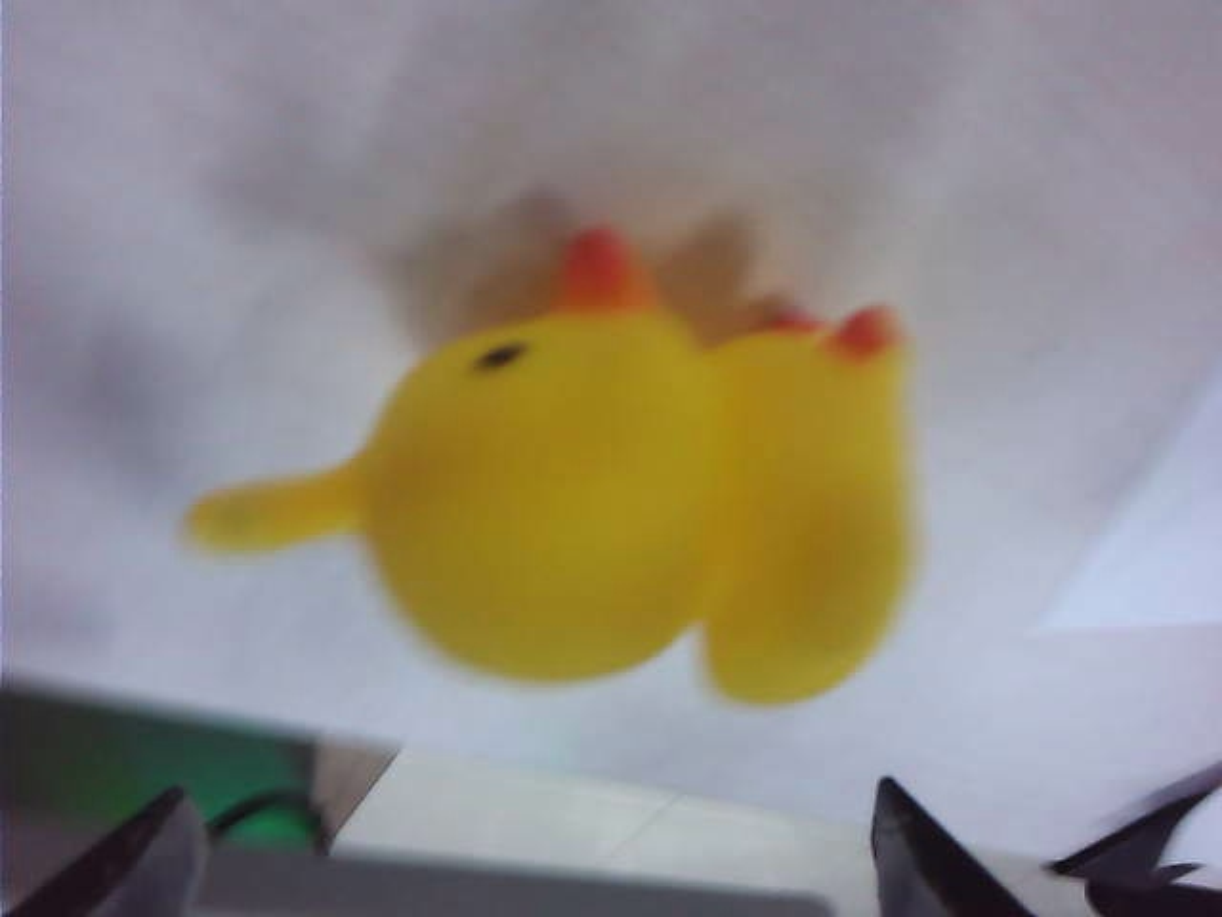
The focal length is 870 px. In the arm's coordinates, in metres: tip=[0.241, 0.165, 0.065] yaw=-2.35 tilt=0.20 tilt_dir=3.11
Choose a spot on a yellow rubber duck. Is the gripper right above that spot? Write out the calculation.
Yellow rubber duck: pixel (583, 486)
Going straight down, the gripper lands at: (530, 548)
Error right in the image ≈ 0.006 m
Error up in the image ≈ 0.040 m
Image right, in the arm's axes = (cos(yaw), sin(yaw)) = (cos(-2.35), sin(-2.35)) = (-0.703, -0.711)
Image up, in the arm's axes = (-sin(yaw), cos(yaw)) = (0.711, -0.703)
Move = error right × image right + error up × image up = 0.006 × (-0.703, -0.711) + 0.040 × (0.711, -0.703) = (0.024, -0.032) m
Goal = tip + move = (0.241, 0.165) + (0.024, -0.032) = (0.265, 0.133) m
Length of the move = √(0.024² + (-0.032)²) = 0.040 m
Lined up (within 0.02 m)? 0.040 ≥ 0.02, so no
